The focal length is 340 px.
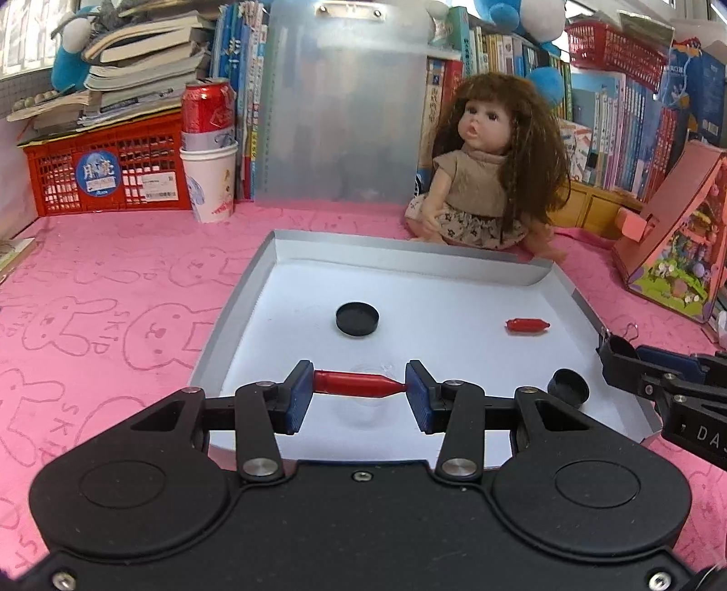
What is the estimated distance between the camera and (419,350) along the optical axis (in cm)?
24.6

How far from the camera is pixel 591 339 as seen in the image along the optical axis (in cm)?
24.5

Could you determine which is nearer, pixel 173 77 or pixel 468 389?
pixel 468 389

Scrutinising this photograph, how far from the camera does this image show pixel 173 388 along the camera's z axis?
0.628 ft

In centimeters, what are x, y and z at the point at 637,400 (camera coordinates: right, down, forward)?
(20.4, 8.4, 17.7)

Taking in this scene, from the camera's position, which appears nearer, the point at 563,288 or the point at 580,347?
the point at 580,347

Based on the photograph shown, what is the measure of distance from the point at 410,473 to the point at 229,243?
1.149 feet

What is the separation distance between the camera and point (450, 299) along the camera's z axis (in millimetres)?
303

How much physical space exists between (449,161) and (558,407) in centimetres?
35.8

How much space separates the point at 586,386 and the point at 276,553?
24.4 cm

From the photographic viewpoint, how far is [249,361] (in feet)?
0.72

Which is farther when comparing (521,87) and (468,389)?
(521,87)

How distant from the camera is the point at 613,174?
1.544 feet

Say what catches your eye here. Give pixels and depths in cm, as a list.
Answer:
- red tube [355,382]: 14.0 cm
- white tray [255,291]: 26.8 cm

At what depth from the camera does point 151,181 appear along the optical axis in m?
0.41

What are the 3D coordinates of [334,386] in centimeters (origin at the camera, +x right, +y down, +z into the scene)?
(-1.1, 4.2, 13.8)

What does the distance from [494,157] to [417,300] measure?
207mm

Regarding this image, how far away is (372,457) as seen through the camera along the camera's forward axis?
171 millimetres
